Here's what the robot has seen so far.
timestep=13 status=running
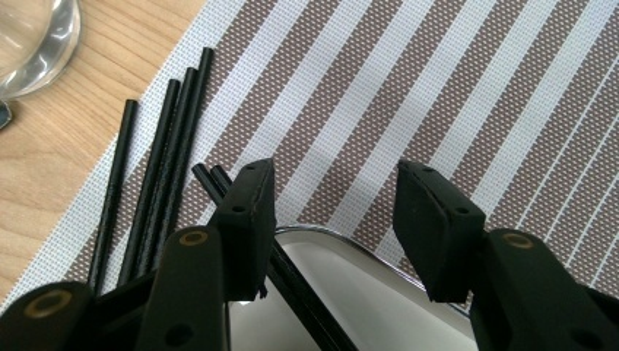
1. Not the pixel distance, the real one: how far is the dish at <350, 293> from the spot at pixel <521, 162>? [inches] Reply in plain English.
~3.6 in
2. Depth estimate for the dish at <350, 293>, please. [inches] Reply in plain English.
Somewhere near 5.1 in.
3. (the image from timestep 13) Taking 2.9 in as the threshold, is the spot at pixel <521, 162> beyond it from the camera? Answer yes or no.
yes
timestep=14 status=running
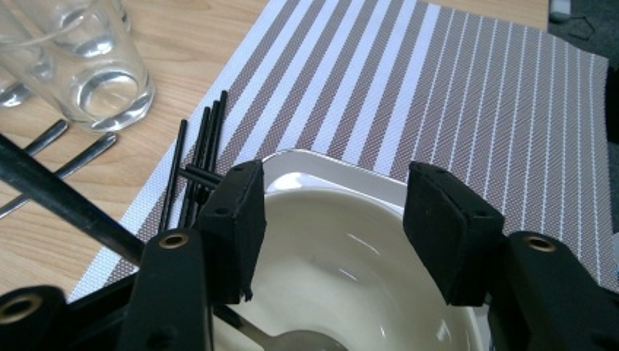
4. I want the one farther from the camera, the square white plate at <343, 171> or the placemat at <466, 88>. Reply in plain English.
I'd go with the placemat.
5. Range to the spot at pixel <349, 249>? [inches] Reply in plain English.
That's 6.4 in.
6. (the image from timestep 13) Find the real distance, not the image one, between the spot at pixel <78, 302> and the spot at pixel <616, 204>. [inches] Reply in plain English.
That's roughly 7.5 in.
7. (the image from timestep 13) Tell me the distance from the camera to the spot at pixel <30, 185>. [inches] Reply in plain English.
The depth is 5.2 in.
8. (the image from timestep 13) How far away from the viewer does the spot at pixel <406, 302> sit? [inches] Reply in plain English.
It's roughly 5.1 in from the lens.
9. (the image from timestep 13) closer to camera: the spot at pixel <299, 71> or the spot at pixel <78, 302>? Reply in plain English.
The spot at pixel <78, 302> is nearer.
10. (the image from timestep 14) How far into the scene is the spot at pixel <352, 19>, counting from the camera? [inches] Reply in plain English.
11.2 in, roughly.
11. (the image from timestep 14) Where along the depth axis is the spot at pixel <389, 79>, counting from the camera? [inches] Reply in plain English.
I'd estimate 10.0 in.
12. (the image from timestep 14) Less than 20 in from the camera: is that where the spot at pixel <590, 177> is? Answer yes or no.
yes
